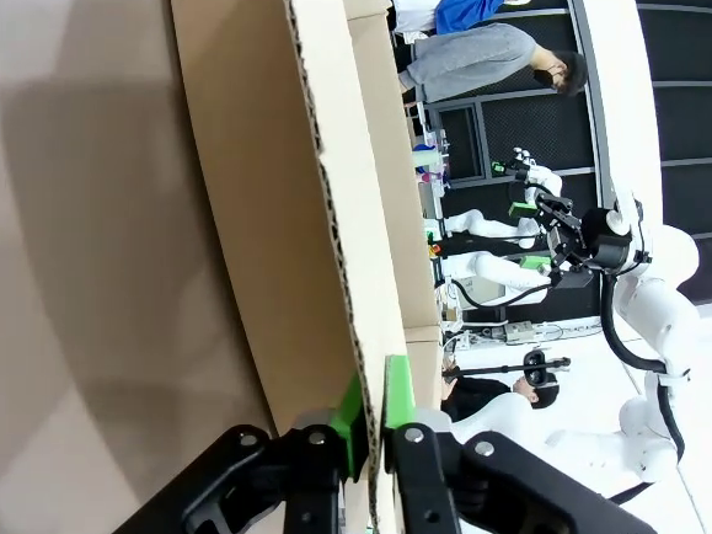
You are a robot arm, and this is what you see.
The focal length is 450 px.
### I want to know how far the spot at (39, 454) is from the camera. Tell me briefly.
Somewhere near 11.5 cm.

### Is the spot at (660, 491) or the spot at (57, 335) the nearer one? Tell me briefly.
The spot at (57, 335) is closer to the camera.

### So which is further, the spot at (85, 26) or the spot at (582, 140)? Tell me briefly.
The spot at (582, 140).

### How far does the spot at (113, 270) lie from the point of view of this shot? Tell me briefly.
16.8 cm or so.

### From where this photo was taken, how far away is the spot at (198, 372)? Tell me briefly.
Approximately 21.8 cm.

### The spot at (582, 140) to the spot at (57, 335), how far? Tell me briefly.
I'd say 482.3 cm.

